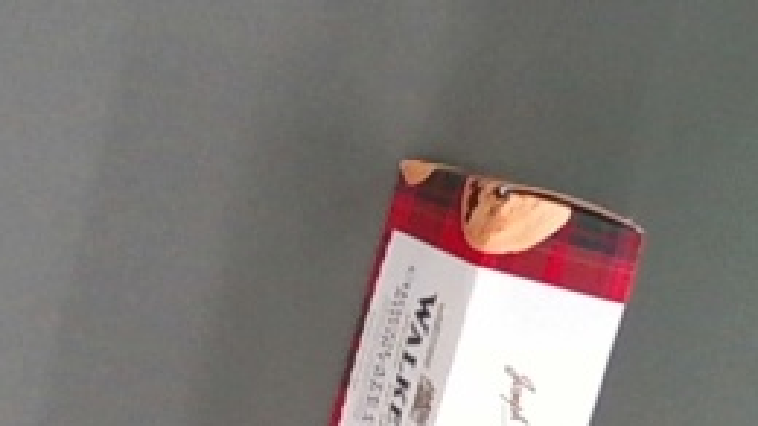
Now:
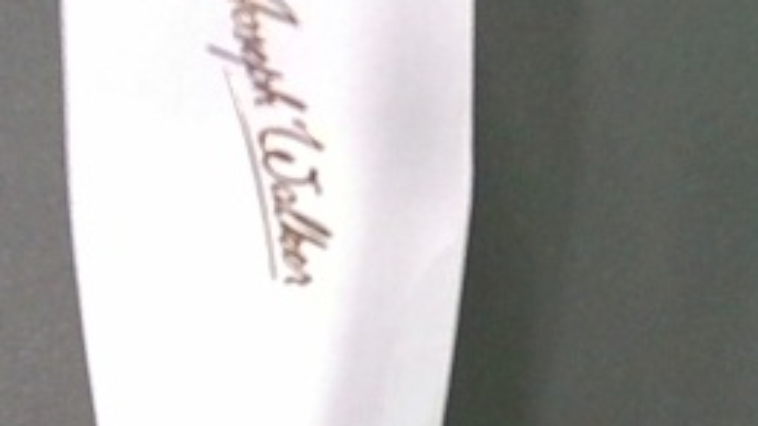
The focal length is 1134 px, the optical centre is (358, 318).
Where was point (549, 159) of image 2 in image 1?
hidden
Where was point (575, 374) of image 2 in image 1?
out of view
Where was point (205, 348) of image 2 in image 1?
out of view
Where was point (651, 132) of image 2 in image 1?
hidden
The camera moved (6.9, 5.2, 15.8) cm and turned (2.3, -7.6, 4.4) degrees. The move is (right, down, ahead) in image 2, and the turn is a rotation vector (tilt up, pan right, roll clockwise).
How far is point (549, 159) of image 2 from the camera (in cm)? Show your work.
Same point in image 1: hidden, so can't triangulate
Estimated depth ≈ 19.7 cm
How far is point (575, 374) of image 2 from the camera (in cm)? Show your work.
Same point in image 1: out of view, so can't triangulate
Estimated depth ≈ 20.5 cm
